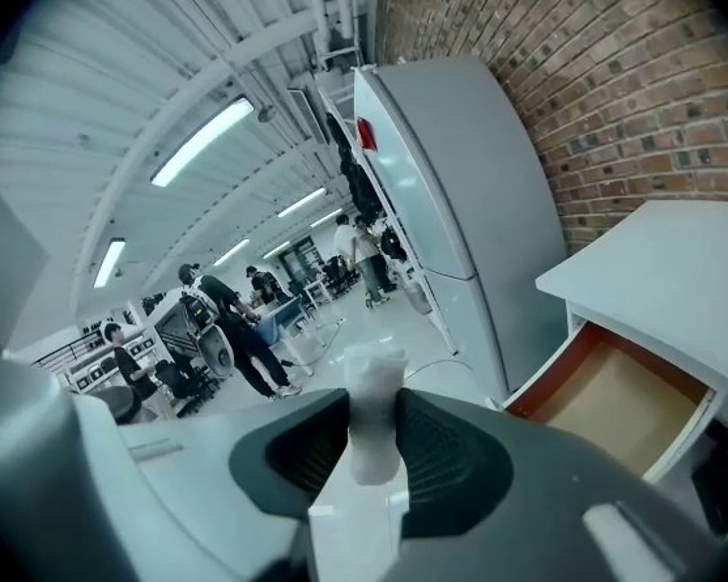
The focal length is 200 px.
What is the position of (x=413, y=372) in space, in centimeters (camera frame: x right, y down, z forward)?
(36.0, 59.5, 134.9)

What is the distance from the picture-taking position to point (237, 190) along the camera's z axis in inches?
111.85

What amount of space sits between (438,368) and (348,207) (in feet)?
12.139

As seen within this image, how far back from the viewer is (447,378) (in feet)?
3.688

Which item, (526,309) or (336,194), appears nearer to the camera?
(526,309)

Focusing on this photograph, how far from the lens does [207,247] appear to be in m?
3.371

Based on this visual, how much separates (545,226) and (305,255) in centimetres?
408.7

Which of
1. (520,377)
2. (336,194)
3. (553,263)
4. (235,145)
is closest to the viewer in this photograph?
(553,263)

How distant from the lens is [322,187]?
371.9 cm

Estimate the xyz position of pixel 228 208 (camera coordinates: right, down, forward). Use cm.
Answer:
(-235.2, -142.0, 291.3)

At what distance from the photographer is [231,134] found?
1.737 meters

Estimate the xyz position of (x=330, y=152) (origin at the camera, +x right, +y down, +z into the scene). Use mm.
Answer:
(-658, -2596, 3253)

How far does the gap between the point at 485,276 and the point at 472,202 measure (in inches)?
10.37

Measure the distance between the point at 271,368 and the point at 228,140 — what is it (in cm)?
268.3

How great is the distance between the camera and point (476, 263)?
0.619m

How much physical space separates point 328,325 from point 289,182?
2.788 m

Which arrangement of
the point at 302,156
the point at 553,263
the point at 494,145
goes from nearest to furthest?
1. the point at 494,145
2. the point at 553,263
3. the point at 302,156

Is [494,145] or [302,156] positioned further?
[302,156]

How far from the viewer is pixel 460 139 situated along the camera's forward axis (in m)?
0.529

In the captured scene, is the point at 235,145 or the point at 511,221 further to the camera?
the point at 235,145

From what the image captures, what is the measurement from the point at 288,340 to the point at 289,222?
269.3 cm

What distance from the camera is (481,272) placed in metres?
0.625

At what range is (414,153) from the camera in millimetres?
540
